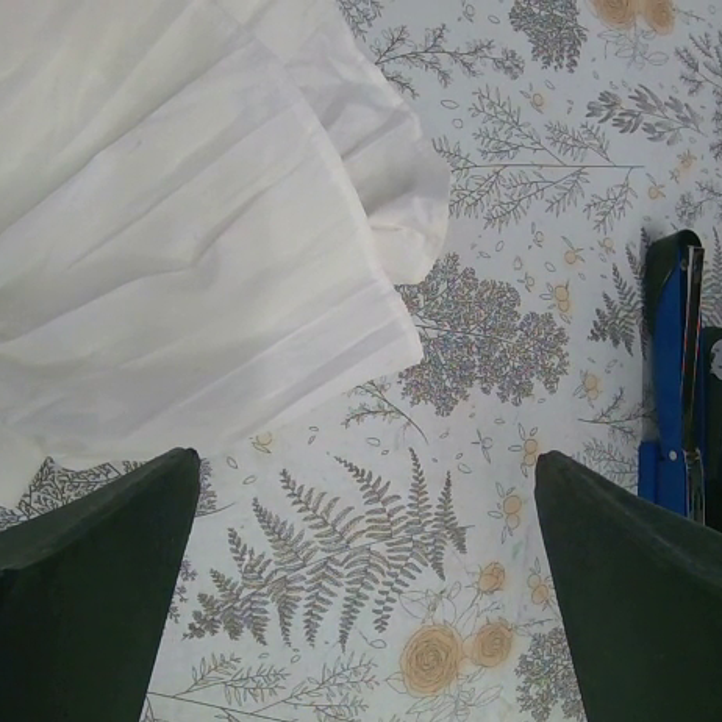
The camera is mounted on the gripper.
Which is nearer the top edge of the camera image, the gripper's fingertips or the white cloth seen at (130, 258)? The white cloth seen at (130, 258) is nearer the top of the camera image than the gripper's fingertips.
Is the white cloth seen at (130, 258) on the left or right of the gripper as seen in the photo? Pretty sure it's left.
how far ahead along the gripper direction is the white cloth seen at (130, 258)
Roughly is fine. It's 115 mm.
